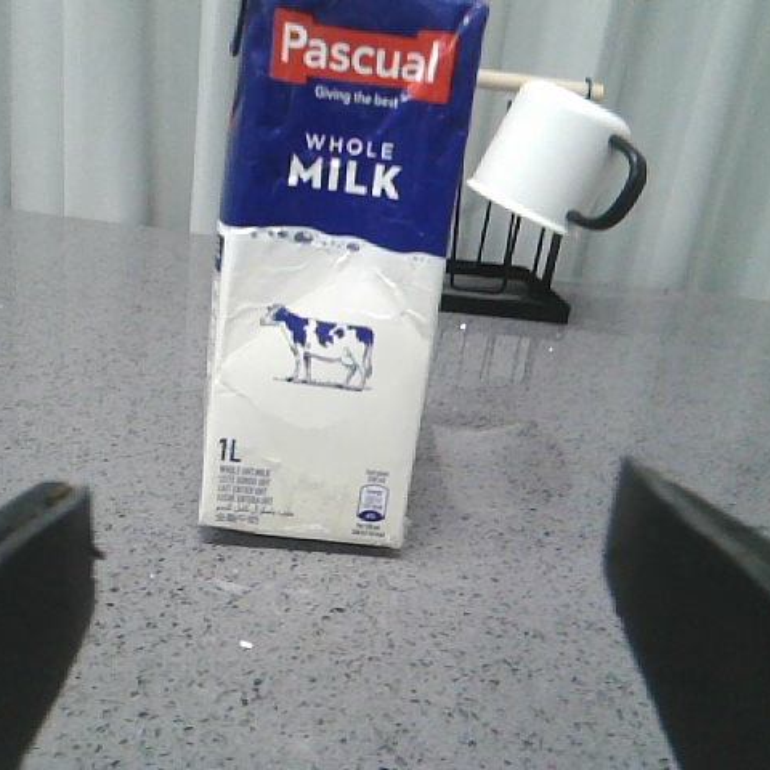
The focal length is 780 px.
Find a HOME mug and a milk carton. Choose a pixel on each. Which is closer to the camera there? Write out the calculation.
HOME mug: pixel (546, 164), depth ≈ 53.0 cm
Milk carton: pixel (353, 103), depth ≈ 24.1 cm
Comparison: 24.1 < 53.0
Closer: milk carton
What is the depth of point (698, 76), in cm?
72.0
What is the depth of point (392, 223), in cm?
25.3
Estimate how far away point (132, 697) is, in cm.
21.5
